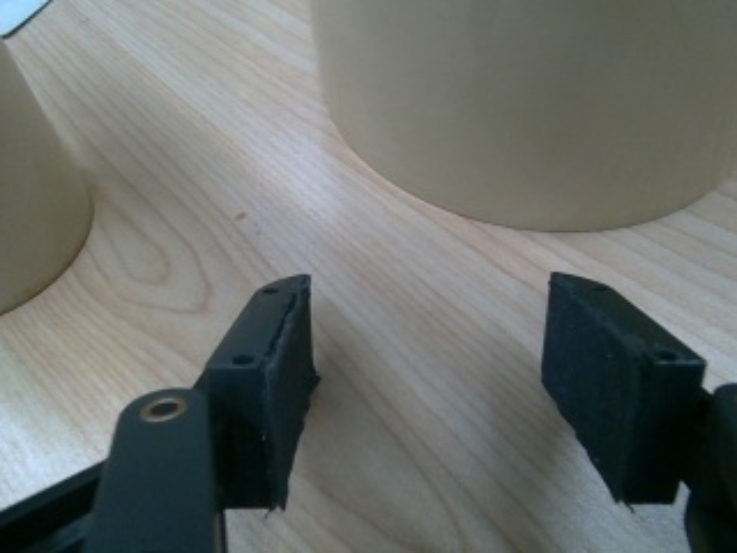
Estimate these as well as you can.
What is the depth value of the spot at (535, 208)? It's roughly 11.9 centimetres from the lens.
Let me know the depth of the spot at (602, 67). Approximately 8.6 centimetres.
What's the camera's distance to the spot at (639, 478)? 6.6 centimetres.
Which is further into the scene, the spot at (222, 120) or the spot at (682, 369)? My answer is the spot at (222, 120).
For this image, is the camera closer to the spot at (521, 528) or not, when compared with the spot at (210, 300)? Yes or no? Yes.
